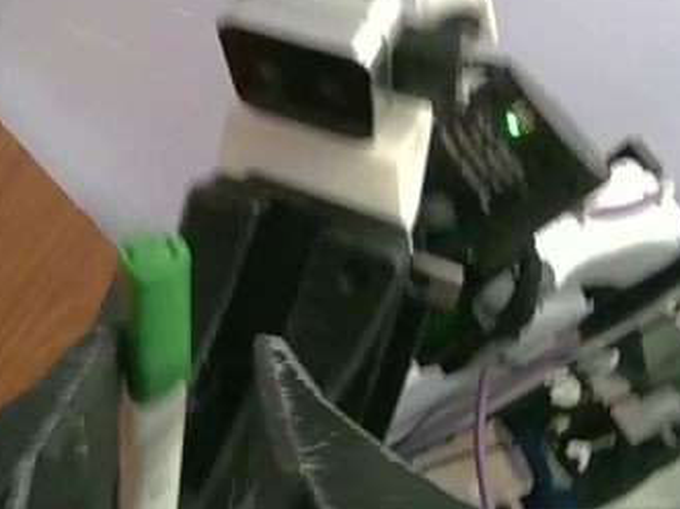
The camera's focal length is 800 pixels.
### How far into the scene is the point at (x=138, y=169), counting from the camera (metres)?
0.726m, roughly.

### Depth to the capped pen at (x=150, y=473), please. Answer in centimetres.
It's about 15.7cm away.

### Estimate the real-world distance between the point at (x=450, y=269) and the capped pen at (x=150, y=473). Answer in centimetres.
Roughly 10.3cm.

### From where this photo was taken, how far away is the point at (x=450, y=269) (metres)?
Approximately 0.225m.

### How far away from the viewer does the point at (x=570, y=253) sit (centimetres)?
Somewhere near 42.1cm.

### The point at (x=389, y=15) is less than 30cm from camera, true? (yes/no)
Yes

